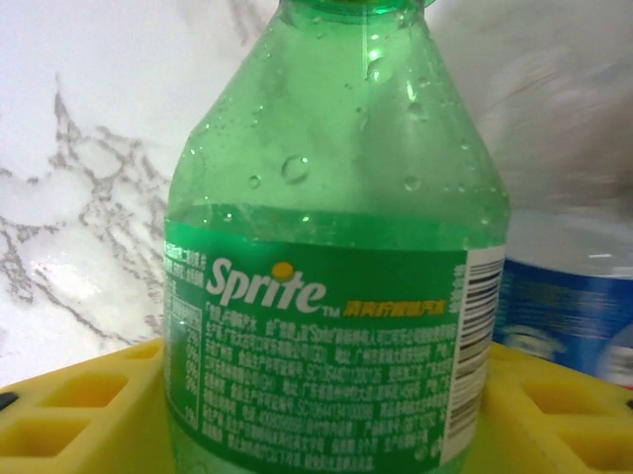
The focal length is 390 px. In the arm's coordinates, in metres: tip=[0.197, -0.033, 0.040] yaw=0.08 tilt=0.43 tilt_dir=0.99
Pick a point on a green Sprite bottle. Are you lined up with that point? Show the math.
Green Sprite bottle: at (331, 297)
Going straight down, the gripper lands at: (319, 355)
Error right in the image ≈ -0.008 m, ignoring height (the point only appears right of the landing spot because of the viewpoint)
Error up in the image ≈ 0.028 m
Image right, in the arm's axes = (cos(yaw), sin(yaw)) = (cos(0.08), sin(0.08)) = (0.997, 0.080)
Image up, in the arm's axes = (-sin(yaw), cos(yaw)) = (-0.080, 0.997)
Move = error right × image right + error up × image up = -0.008 × (0.997, 0.080) + 0.028 × (-0.080, 0.997) = (-0.010, 0.027) m
New position = tip + move = (0.197, -0.033) + (-0.010, 0.027) = (0.187, -0.006) m
Length of the move = √((-0.010)² + 0.027²) = 0.029 m
Lined up (within 0.02 m)? 0.029 ≥ 0.02, so no
